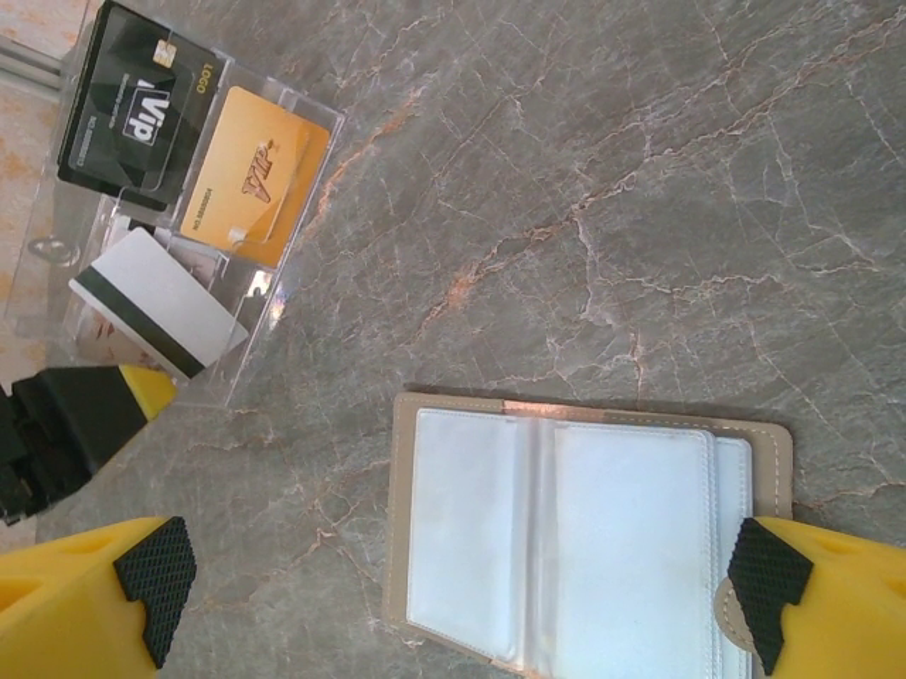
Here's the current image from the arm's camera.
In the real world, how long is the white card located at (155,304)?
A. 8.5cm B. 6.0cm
A. 8.5cm
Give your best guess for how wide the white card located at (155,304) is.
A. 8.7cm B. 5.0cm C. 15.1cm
B. 5.0cm
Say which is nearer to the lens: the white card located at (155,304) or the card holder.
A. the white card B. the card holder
B. the card holder
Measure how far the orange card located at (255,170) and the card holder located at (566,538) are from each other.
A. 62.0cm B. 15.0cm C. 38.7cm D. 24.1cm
D. 24.1cm
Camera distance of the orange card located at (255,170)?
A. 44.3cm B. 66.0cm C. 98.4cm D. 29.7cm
D. 29.7cm
